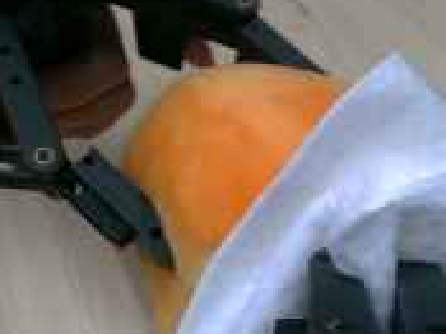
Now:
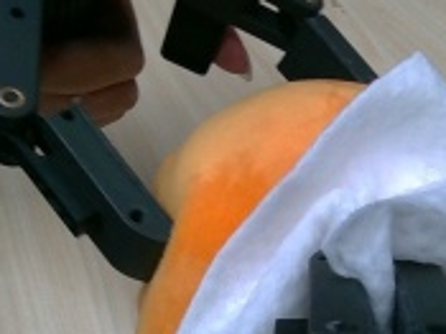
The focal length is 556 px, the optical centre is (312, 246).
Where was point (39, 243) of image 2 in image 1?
[21, 244]
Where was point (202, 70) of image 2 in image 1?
moved
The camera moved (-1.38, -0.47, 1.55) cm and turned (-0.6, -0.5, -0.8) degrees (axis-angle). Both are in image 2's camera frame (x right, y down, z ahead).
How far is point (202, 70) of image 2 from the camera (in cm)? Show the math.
In image 1: it moved, so can't triangulate
Estimated depth ≈ 20.1 cm
